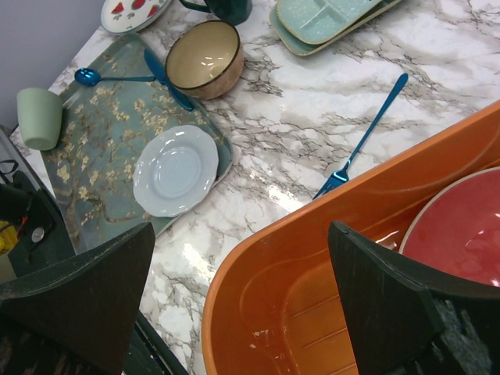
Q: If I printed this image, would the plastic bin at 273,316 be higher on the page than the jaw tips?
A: no
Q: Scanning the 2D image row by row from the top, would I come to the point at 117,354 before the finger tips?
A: no
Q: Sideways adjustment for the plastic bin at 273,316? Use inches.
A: right: 1.1
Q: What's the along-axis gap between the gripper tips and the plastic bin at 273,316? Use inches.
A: 0.8
